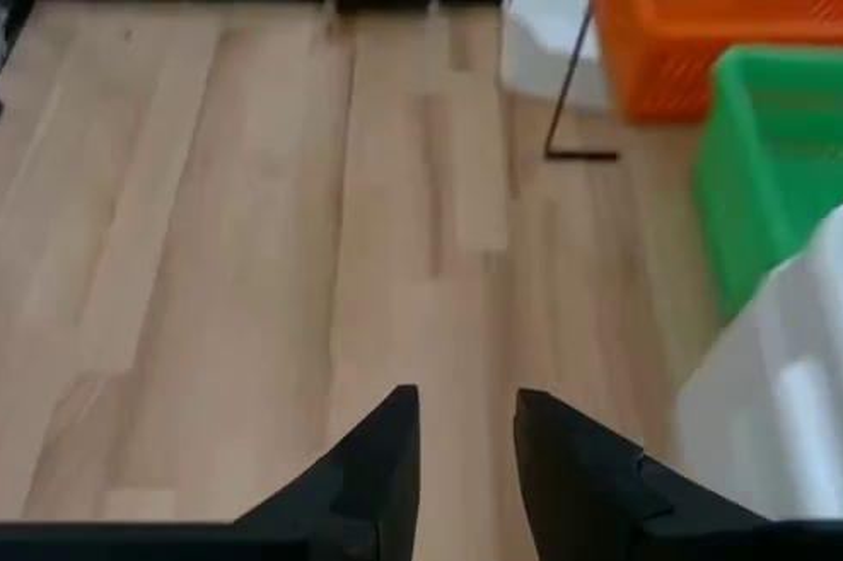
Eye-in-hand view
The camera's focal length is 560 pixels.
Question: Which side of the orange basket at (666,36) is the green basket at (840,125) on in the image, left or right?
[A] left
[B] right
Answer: B

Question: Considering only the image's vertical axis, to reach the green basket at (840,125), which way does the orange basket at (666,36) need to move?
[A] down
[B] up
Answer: A

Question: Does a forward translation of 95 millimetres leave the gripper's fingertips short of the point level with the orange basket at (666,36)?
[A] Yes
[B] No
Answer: A

